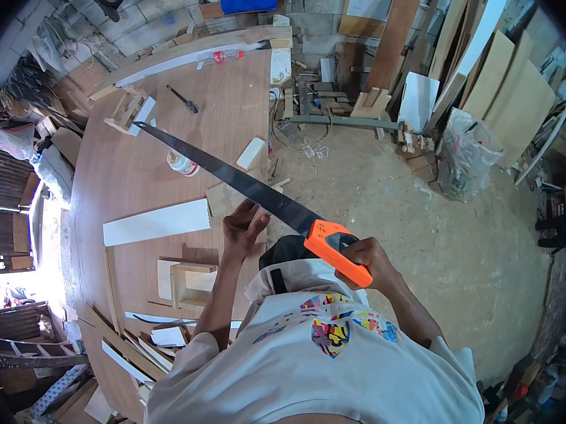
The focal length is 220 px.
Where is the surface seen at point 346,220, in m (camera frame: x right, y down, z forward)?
(0.450, 0.055, 1.498)

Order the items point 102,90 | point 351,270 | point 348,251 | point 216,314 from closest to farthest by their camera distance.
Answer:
1. point 351,270
2. point 348,251
3. point 216,314
4. point 102,90

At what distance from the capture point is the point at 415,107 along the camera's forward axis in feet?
4.388

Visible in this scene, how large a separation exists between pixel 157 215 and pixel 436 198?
191.5cm

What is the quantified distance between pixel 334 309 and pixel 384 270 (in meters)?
0.106

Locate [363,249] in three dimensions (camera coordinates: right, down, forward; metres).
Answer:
(0.127, 0.059, 0.324)

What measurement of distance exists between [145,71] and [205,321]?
1304 mm

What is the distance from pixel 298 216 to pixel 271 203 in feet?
0.155

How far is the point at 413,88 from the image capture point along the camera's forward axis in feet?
4.020

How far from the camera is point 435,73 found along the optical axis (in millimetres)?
1102

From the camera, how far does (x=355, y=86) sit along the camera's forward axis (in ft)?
4.852

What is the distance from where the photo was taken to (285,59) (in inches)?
31.98

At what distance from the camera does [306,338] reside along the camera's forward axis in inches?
10.60

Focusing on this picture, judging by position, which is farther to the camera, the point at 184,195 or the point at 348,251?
the point at 184,195

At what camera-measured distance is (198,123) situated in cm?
81.1

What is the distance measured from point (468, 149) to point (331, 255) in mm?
1344

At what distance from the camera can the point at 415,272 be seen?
1.426 meters

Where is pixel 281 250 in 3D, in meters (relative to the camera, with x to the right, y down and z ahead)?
(-0.004, 0.103, 0.583)

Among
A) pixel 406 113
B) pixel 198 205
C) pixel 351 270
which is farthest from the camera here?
pixel 406 113

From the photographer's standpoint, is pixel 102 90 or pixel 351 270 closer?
pixel 351 270

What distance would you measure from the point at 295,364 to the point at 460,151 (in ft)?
4.843

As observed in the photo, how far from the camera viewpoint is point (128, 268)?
0.771m

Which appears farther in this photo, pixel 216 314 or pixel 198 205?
pixel 198 205
